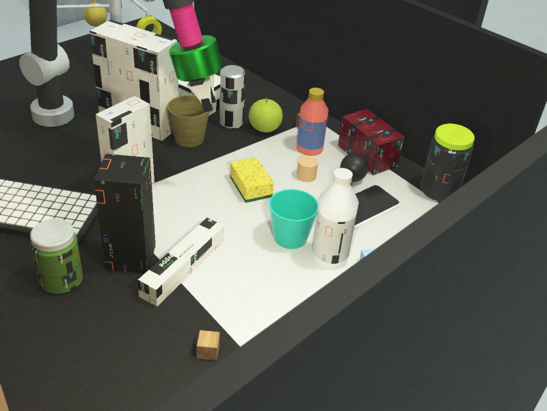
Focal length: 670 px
Q: Between the sponge at (251,179) and the surface at (102,14), which is nearer the lens?
A: The sponge at (251,179).
Q: What depth does the camera see the ball at (95,15) at?
A: 1.63m.
Q: What's the extra depth of the can at (232,96) beyond the surface at (37,216)?
A: 0.23m.
Q: How much farther away does the surface at (16,73) sit than the cup at (187,126)?
A: 0.24m.
